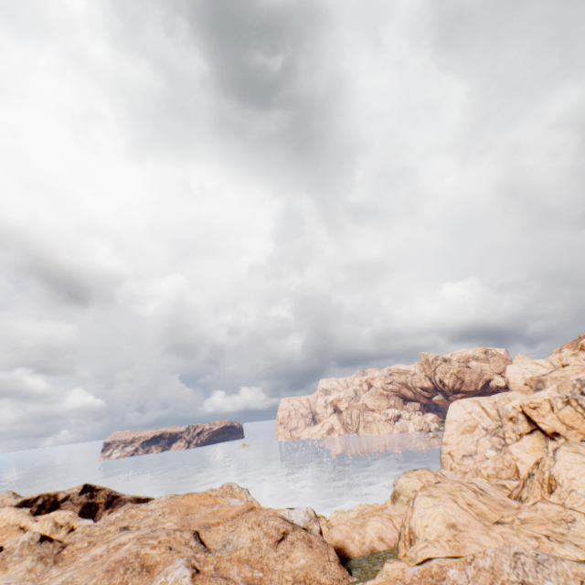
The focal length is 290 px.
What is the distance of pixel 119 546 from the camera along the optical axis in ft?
102

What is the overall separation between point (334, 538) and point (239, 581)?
20.2 m

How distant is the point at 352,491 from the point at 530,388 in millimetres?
54672

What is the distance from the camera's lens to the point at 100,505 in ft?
233

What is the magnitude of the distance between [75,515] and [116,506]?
66.3ft

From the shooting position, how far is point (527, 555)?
50.4ft

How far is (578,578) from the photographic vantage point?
14.0 metres

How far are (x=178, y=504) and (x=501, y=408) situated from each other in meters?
82.0

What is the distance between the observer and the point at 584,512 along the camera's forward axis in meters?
25.1

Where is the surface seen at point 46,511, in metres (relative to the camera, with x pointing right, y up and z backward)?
(-53.22, -47.29, -63.19)

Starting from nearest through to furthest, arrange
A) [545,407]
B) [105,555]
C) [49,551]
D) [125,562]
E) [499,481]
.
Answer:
[125,562], [105,555], [49,551], [499,481], [545,407]

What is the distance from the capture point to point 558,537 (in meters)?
20.3

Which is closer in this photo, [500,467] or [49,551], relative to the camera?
[49,551]

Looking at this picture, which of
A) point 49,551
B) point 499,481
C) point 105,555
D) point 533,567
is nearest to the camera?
point 533,567

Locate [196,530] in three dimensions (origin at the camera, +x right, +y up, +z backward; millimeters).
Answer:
(-10004, -24702, -30344)

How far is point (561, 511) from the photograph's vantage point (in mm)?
22891

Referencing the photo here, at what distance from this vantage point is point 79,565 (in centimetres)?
2912

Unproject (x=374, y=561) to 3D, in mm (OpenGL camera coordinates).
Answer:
(8622, -28372, -30828)

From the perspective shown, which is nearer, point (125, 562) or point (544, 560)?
point (544, 560)

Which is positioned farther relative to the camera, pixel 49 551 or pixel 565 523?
pixel 49 551

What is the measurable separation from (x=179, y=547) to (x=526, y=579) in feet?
86.3

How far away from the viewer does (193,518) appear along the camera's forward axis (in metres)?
37.1

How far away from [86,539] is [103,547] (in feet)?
27.6
